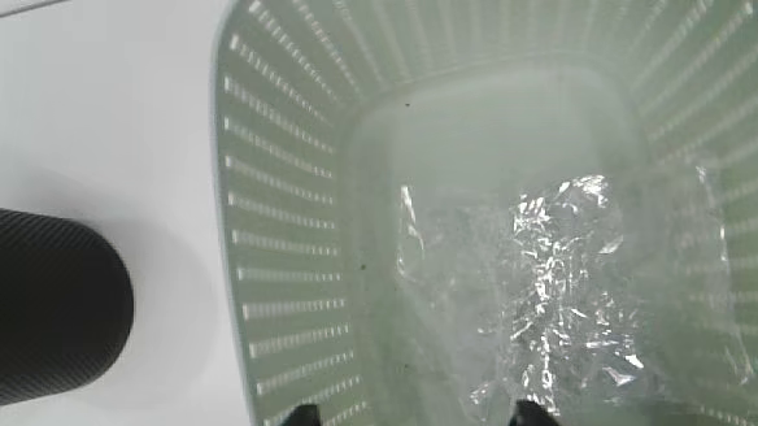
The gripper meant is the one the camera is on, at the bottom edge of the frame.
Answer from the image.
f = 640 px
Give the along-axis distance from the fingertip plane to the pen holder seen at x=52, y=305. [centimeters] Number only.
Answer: 11.1
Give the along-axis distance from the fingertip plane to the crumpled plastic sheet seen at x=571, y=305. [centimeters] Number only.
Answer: 12.3
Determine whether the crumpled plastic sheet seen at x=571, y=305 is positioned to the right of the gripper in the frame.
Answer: Yep.
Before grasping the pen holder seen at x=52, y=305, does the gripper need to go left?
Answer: Yep.
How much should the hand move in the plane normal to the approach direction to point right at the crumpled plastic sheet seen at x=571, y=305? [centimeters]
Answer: right: 6.5 / down: 3.7
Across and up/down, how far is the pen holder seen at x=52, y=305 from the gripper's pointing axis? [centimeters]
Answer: left: 12.7 / down: 2.8
